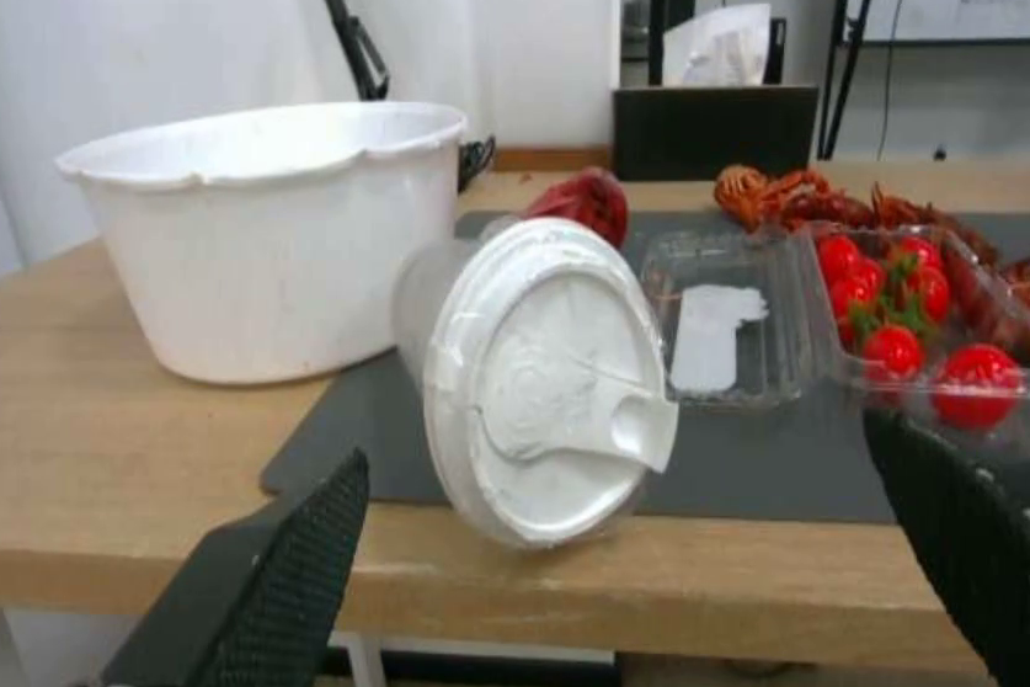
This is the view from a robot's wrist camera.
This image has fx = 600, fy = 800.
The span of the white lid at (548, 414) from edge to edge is 3.2 inches.
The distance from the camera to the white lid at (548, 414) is 7.8 inches.
